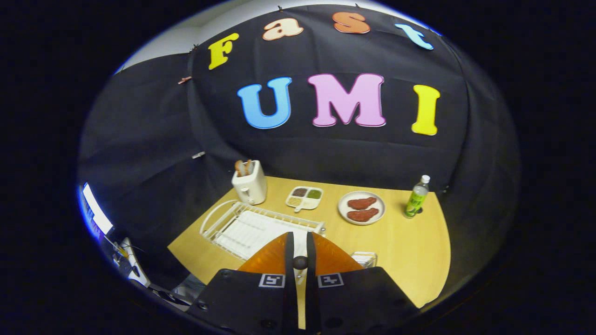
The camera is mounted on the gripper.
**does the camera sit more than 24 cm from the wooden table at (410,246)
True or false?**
true

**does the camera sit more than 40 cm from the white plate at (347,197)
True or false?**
true

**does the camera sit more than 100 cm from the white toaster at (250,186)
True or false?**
false

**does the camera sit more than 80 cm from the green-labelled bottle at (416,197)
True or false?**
false

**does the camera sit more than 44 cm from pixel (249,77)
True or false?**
true

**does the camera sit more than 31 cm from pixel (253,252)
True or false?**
true

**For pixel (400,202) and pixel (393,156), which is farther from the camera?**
pixel (393,156)

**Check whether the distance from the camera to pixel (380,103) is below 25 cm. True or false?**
false

